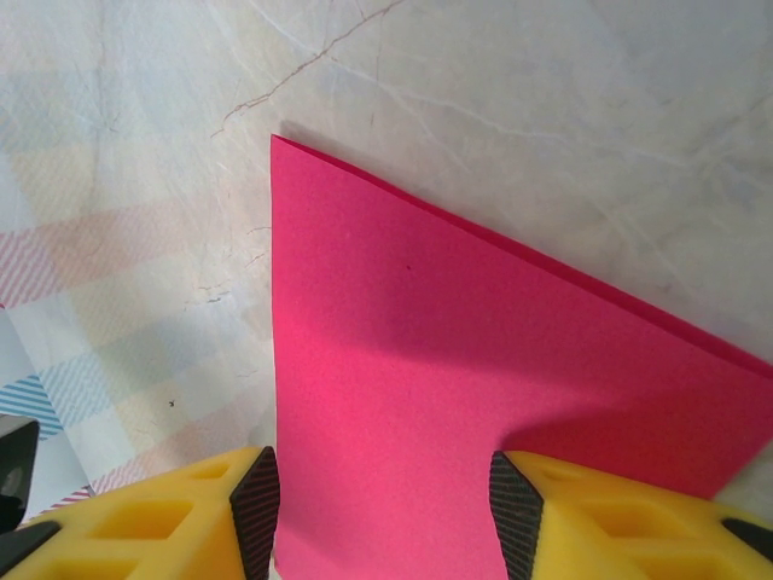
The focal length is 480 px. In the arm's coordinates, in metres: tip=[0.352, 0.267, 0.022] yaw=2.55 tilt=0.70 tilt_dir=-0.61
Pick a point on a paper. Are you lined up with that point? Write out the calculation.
Paper: pixel (483, 363)
Going straight down, the gripper lands at: (430, 432)
Gap right in the image ≈ 0.011 m
Gap up in the image ≈ 0.023 m
Image right, in the arm's axes = (cos(yaw), sin(yaw)) = (cos(2.55), sin(2.55)) = (-0.830, 0.558)
Image up, in the arm's axes = (-sin(yaw), cos(yaw)) = (-0.558, -0.830)
Move = gap right × image right + gap up × image up = 0.011 × (-0.830, 0.558) + 0.023 × (-0.558, -0.830) = (-0.022, -0.013) m
Goal = tip + move = (0.352, 0.267) + (-0.022, -0.013) = (0.330, 0.254) m
Distance to move = √((-0.022)² + (-0.013)²) = 0.026 m
Lined up (within 0.02 m)? 0.026 ≥ 0.02, so no
